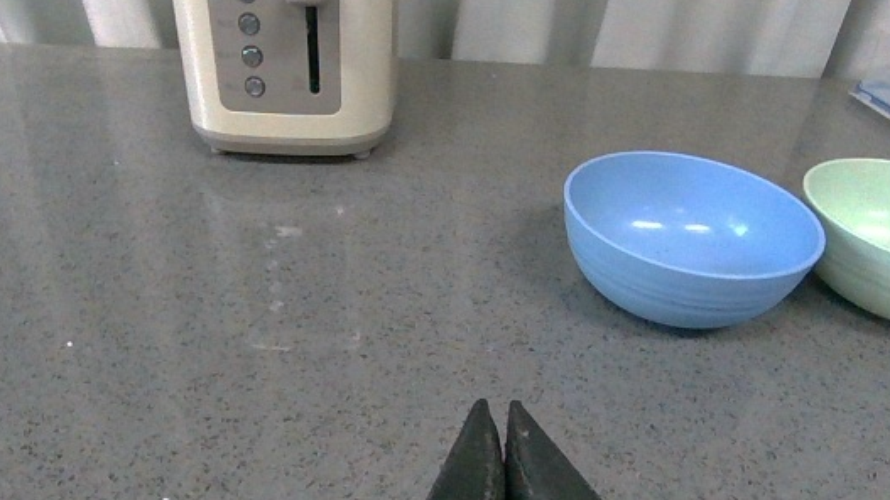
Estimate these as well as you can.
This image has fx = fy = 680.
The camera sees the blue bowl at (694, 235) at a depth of 16.1 inches.
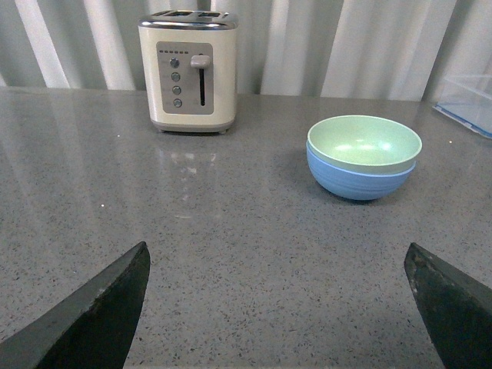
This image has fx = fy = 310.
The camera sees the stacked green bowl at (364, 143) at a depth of 17.5 inches.
